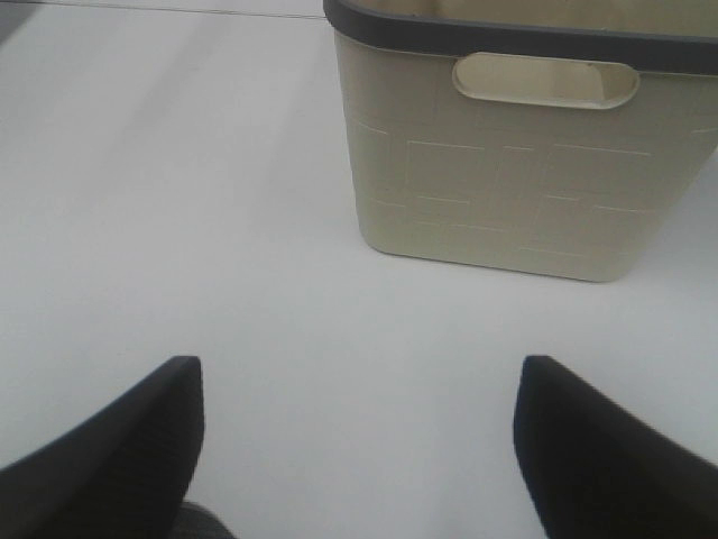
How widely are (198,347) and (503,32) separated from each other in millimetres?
292

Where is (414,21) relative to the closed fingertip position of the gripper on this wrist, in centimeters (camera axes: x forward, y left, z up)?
(15.7, -2.7, 14.3)

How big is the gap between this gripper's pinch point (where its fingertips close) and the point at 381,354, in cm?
28.7

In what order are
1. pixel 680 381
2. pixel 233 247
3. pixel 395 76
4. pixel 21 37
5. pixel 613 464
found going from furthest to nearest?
pixel 21 37 > pixel 233 247 > pixel 680 381 > pixel 395 76 > pixel 613 464

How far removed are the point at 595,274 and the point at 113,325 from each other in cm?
36.5

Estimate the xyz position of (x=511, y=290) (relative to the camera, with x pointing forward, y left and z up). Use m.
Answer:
(0.437, -0.118, -0.031)

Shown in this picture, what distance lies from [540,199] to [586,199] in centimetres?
2.7

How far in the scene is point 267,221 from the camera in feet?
1.604

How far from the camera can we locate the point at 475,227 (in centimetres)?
40.1

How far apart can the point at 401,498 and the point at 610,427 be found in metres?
0.282

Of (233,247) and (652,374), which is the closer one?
(652,374)

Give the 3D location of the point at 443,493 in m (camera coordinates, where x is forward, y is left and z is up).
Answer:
(0.343, -0.051, -0.148)

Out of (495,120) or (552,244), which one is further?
(552,244)

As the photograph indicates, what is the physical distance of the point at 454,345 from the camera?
0.407 metres

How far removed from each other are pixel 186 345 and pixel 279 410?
0.089 meters

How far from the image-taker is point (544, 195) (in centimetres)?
36.2

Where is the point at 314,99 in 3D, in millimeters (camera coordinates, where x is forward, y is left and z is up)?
(601, 48, 161)

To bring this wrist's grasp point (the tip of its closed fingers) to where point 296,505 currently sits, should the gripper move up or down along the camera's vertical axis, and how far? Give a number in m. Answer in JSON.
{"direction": "down", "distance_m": 0.123}

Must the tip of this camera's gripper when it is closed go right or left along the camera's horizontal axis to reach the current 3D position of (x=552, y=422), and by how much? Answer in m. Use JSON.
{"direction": "right", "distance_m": 0.035}

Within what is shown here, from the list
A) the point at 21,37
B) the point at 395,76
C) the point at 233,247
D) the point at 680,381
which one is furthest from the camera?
the point at 21,37

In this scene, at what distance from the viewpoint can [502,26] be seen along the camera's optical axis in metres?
0.275

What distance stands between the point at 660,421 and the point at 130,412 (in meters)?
0.372

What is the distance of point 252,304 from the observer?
1.424 feet

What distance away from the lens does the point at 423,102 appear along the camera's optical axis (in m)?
0.317

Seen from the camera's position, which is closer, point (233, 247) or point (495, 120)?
point (495, 120)

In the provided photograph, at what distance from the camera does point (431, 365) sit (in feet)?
1.303

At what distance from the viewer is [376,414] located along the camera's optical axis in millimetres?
375
